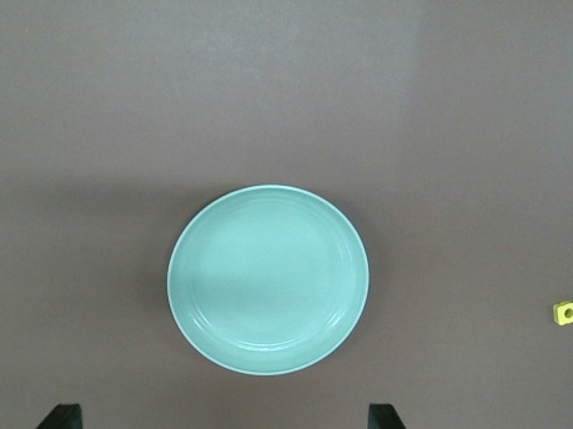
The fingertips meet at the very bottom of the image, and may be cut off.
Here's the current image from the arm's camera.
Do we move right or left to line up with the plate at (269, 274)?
right
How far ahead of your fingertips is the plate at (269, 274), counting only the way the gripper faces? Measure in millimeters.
332
